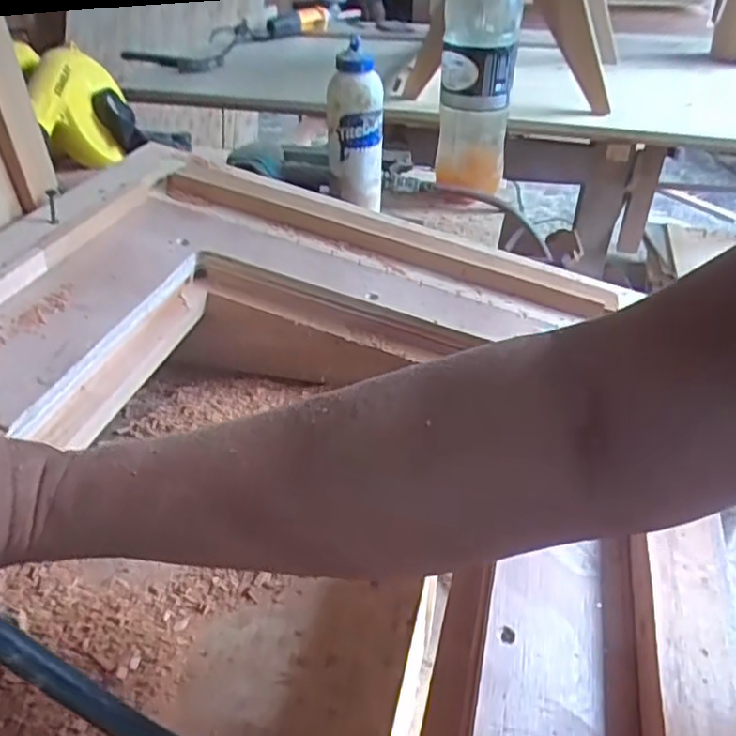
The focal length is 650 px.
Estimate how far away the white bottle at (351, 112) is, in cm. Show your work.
Endpoints: (354, 34), (354, 204)
True size: about 19.5 cm
Size in the image = 204 - 34 = 170 px
Distance from the camera = focal length * true size / size in the image = 650 * 19.5 / 170 = 74.6 cm
